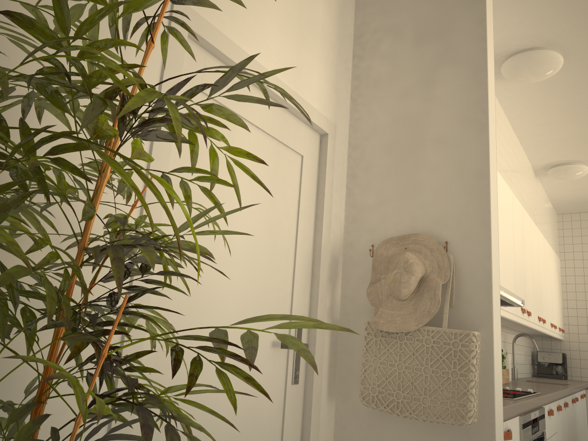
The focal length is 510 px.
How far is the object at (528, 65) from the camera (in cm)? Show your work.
Opposite edges: (501, 73), (562, 57)
Actual span ≈ 39.1 cm
Span in the image = √((562 - 501)² + (73 - 57)²) = 63 px
Distance from the camera = focal length · actual span / span in the image = 510 · 39.1 / 63 = 316.5 cm
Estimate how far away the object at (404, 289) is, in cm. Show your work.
Opposite edges: (407, 234), (407, 332)
Actual span ≈ 37.2 cm
Span in the image = 332 - 234 = 98 px
Distance from the camera = focal length · actual span / span in the image = 510 · 37.2 / 98 = 193.6 cm
